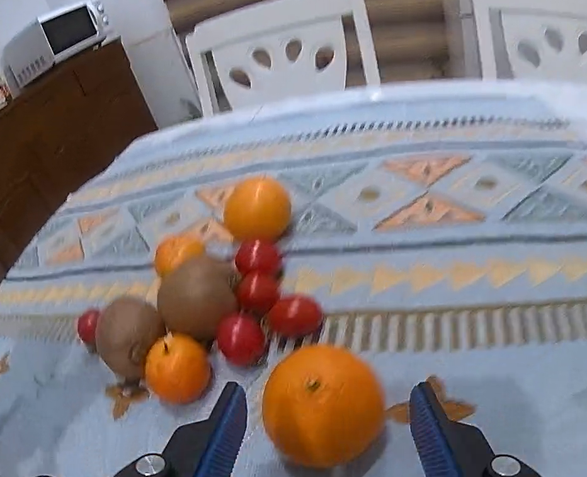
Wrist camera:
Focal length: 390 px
Let me know the depth of point (74, 186). I need it in meters. Tell me briefly.

1.4 m from the camera.

Is the large orange at pixel (324, 406) farther from the camera than point (138, 86)? (yes/no)

no

Please tell me the depth of point (29, 78) as seen from the camera. I need it in meters. Tell me briefly.

It's 1.3 m away.

At what distance from the camera does point (150, 38) appear (meters)? Tell me briefly.

1.8 m or so.

Identify whichever of point (148, 151) and point (347, 354) lies farther from the camera. Tell me briefly.

It would be point (148, 151).

